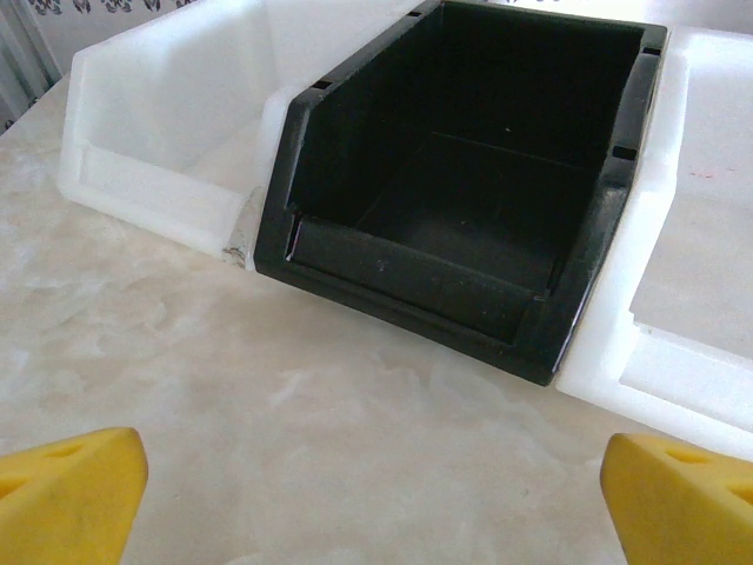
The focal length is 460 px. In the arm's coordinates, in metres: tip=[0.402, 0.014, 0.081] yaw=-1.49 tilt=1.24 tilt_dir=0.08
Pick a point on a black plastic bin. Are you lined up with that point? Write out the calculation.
Black plastic bin: pixel (451, 183)
Spot straight below the gripper: (371, 551)
Gap right in the picture ≈ 0.044 m
Gap up in the picture ≈ 0.187 m
Picture right, in the arm's axes = (cos(yaw), sin(yaw)) = (cos(-1.49), sin(-1.49)) = (0.081, -0.997)
Picture up, in the arm's axes = (-sin(yaw), cos(yaw)) = (0.997, 0.081)
Move = gap right * picture right + gap up * picture up = 0.044 * (0.081, -0.997) + 0.187 * (0.997, 0.081) = (0.190, -0.029) m
New position = tip + move = (0.402, 0.014) + (0.190, -0.029) = (0.592, -0.015) m
Distance to move = sqrt(0.190^2 + (-0.029)^2) = 0.192 m
Lined up (within 0.02 m)? 0.192 >= 0.02, so no
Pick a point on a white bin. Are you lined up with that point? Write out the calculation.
White bin: pixel (173, 117)
Spot straight below the gripper: (371, 551)
Gap right in the picture ≈ -0.114 m
Gap up in the picture ≈ 0.211 m
Picture right, in the arm's axes = (cos(yaw), sin(yaw)) = (cos(-1.49), sin(-1.49)) = (0.081, -0.997)
Picture up, in the arm's axes = (-sin(yaw), cos(yaw)) = (0.997, 0.081)
Move = gap right * picture right + gap up * picture up = -0.114 * (0.081, -0.997) + 0.211 * (0.997, 0.081) = (0.201, 0.131) m
New position = tip + move = (0.402, 0.014) + (0.201, 0.131) = (0.603, 0.145) m
Distance to move = sqrt(0.201^2 + 0.131^2) = 0.240 m
Lined up (within 0.02 m)? 0.240 >= 0.02, so no
